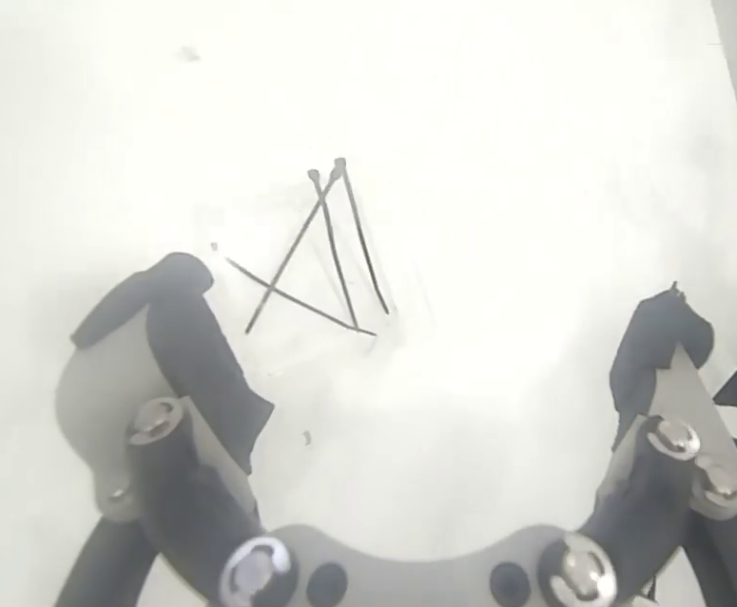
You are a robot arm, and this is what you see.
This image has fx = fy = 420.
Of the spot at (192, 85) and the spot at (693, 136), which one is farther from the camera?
the spot at (693, 136)
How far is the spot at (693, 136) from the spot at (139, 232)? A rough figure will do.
46 cm
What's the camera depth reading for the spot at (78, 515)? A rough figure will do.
21 cm
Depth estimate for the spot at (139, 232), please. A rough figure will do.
22 cm
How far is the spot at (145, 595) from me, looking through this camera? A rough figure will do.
22 cm
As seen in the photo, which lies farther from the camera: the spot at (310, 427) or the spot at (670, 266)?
the spot at (670, 266)
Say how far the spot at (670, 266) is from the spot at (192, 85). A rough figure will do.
39 cm
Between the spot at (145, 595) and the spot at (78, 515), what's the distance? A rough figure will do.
5 cm
